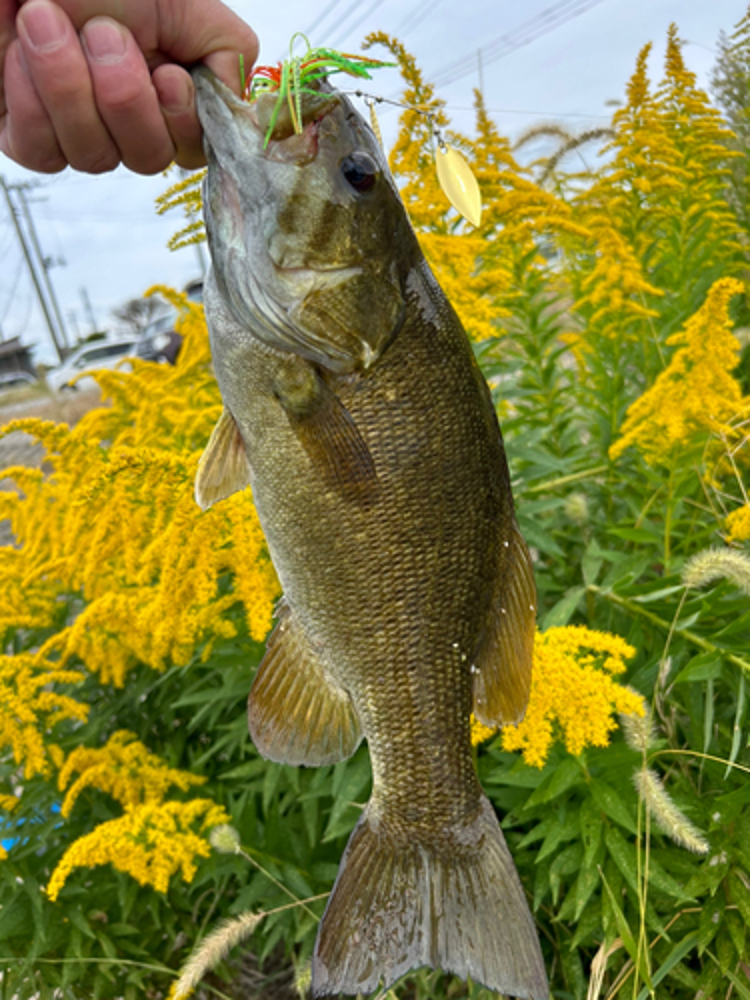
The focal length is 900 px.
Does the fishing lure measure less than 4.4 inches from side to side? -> yes
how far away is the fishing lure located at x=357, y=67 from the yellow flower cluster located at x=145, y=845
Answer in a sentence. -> I get 15.9 inches.
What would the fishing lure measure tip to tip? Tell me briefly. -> Somewhere around 3.8 inches.
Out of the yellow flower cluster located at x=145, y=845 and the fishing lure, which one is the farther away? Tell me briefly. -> The yellow flower cluster, by depth.
